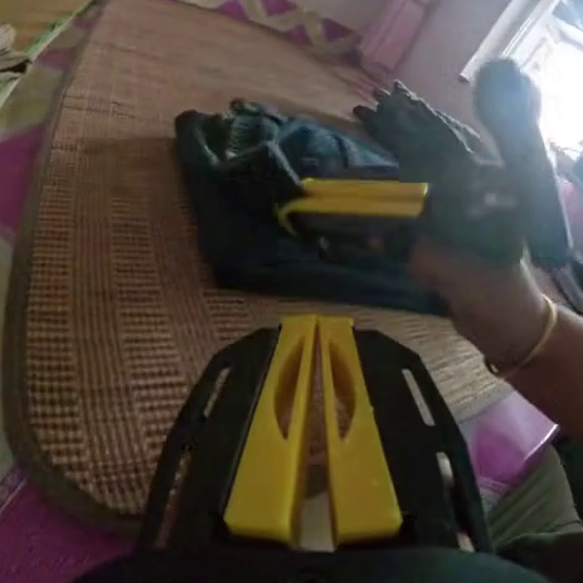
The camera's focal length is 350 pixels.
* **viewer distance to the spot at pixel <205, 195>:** 0.313 m
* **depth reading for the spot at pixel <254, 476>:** 0.069 m
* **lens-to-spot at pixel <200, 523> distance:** 0.059 m
